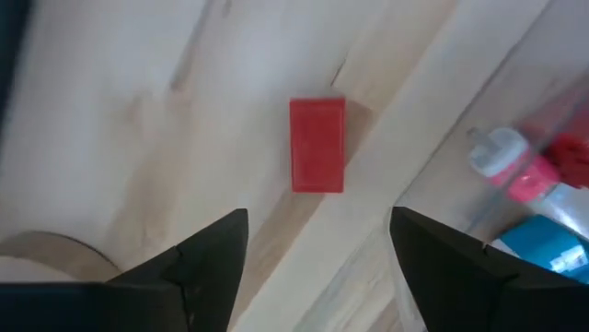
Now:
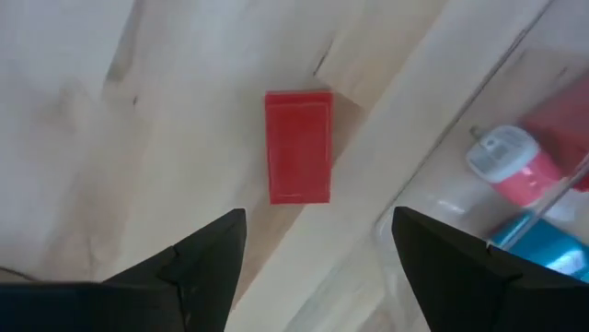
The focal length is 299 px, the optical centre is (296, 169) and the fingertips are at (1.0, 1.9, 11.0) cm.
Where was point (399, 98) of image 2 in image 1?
[405, 103]
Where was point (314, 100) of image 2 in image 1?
[330, 106]
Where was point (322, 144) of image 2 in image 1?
[337, 141]
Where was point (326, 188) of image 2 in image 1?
[341, 179]
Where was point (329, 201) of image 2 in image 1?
[343, 191]
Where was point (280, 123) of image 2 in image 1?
[302, 124]
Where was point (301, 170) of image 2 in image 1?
[319, 163]
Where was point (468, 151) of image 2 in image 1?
[470, 152]
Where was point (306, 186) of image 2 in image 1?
[323, 177]
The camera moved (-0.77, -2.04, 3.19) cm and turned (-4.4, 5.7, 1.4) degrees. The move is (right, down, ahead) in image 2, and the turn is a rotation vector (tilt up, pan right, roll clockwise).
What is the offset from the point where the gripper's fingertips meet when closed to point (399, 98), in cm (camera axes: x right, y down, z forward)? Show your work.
In image 1: (405, 103)
Lens distortion: small
With the camera's turn undone = (405, 103) rotated by (4.4, -5.7, -1.4) degrees = (372, 79)
Parallax in x = 372 − 399 = -27 px
Pixels from centre = 372 − 296 = 76 px
Depth = (focal length × move right − pixels from centre × move ahead) ÷ parallax = (299 × (-0.77) − 76 × 3.19) ÷ (-27) = (-230.23 − 242.44) ÷ (-27) = -472.67 ÷ (-27) = 17.5 cm
Right of the camera = (x − centre x) × depth ÷ focal length = (399 − 296) × 17.5 ÷ 299 = 6.0 cm
Down from the camera = (y − centre y) × depth ÷ focal length = (98 − 169) × 17.5 ÷ 299 = -4.2 cm
From the fingertips = (right, down, depth) − fingertips = (6.0, -4.2, 17.5) − (1.0, 1.9, 11.0) = (5.0, -6.1, 6.5) cm
Would the fingertips close on that exact spot? no
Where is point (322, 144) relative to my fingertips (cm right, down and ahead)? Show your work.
In image 1: (337, 141)
Lens distortion: small
With the camera's turn undone = (337, 141) rotated by (4.4, -5.7, -1.4) degrees = (306, 117)
Parallax in y = 117 − 144 = -27 px
Pixels from centre = 117 − 169 = -52 px
Depth = (focal length × move down − pixels from centre × move ahead) ÷ parallax = (299 × (-2.04) − (-52) × 3.19) ÷ (-27) = (-609.96 − (-165.88)) ÷ (-27) = -444.08 ÷ (-27) = 16.4 cm
Right of the camera = (x − centre x) × depth ÷ focal length = (322 − 296) × 16.4 ÷ 299 = 1.4 cm
Down from the camera = (y − centre y) × depth ÷ focal length = (144 − 169) × 16.4 ÷ 299 = -1.4 cm
From the fingertips = (right, down, depth) − fingertips = (1.4, -1.4, 16.4) − (1.0, 1.9, 11.0) = (0.4, -3.3, 5.4) cm
Would the fingertips close on that exact spot? no
